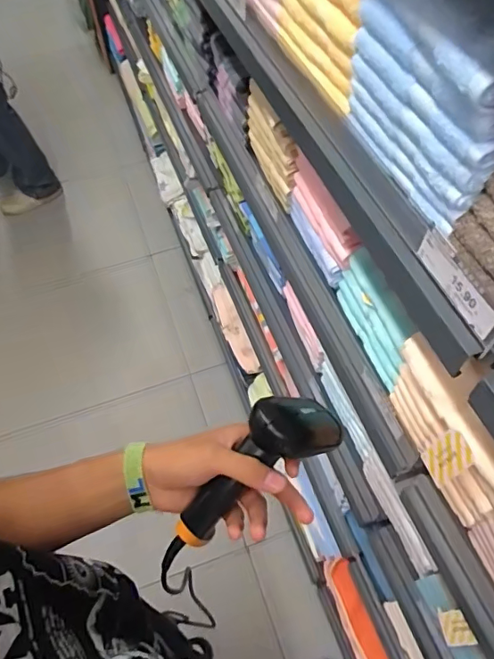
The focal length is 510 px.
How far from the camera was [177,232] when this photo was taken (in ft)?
6.678

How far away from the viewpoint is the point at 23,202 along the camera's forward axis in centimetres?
215.8

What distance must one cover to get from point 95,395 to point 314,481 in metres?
1.337

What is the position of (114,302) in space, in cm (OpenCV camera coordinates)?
(-55.0, -11.2, 210.5)

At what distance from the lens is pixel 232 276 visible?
1.468 m

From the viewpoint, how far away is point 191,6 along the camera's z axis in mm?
975

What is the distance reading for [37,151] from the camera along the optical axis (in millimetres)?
2020

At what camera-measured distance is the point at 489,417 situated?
41.1 cm

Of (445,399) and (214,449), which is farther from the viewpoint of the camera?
(445,399)

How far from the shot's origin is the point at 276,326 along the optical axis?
115.7 cm

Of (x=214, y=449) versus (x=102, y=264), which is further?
(x=102, y=264)

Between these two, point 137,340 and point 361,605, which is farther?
point 137,340

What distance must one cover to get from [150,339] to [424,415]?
5.489 feet

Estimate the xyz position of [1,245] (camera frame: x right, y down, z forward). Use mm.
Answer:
(-1009, -345, 2081)

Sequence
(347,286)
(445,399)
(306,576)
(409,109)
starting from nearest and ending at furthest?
(409,109), (445,399), (347,286), (306,576)

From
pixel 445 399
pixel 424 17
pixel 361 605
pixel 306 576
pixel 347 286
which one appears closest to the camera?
pixel 424 17

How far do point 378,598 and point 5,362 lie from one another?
1.747 metres

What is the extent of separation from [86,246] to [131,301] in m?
0.332

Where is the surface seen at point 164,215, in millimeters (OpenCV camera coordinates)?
(-344, -477, 2105)

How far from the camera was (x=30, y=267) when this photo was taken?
209.5 cm

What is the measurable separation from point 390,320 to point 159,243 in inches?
63.66

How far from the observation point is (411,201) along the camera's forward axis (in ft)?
1.600

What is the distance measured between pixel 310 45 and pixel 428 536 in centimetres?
60.8
